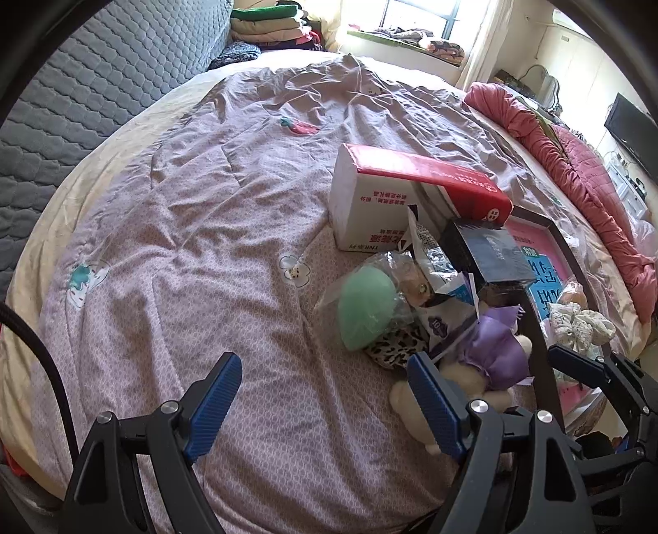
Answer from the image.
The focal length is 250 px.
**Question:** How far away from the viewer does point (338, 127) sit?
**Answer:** Point (338, 127) sits about 38.1 centimetres away.

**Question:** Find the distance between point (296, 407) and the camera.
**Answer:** I'd say 15.2 centimetres.

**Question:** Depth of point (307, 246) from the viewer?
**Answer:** Around 22.8 centimetres.

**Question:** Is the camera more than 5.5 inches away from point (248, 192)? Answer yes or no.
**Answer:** Yes

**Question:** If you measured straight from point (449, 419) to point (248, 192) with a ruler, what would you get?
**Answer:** Roughly 26.4 centimetres in a straight line.

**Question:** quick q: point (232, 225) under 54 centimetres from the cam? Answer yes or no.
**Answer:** Yes

